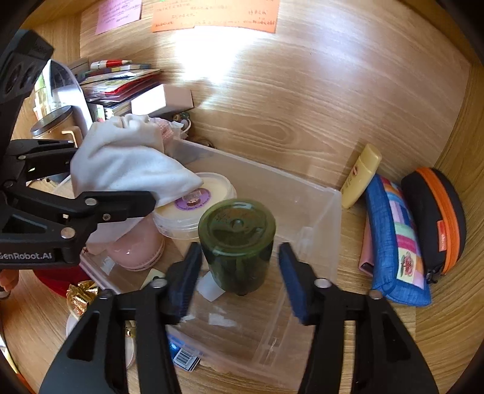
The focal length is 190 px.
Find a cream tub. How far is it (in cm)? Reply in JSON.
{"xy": [218, 188], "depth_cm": 14.6}
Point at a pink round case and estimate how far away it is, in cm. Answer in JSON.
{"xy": [136, 245], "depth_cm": 14.3}
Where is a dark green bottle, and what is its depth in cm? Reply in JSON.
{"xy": [237, 230], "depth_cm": 10.0}
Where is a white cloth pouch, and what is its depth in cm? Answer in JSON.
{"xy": [127, 163], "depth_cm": 10.3}
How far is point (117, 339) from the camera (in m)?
0.045
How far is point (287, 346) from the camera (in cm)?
12.7
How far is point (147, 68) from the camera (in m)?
0.236
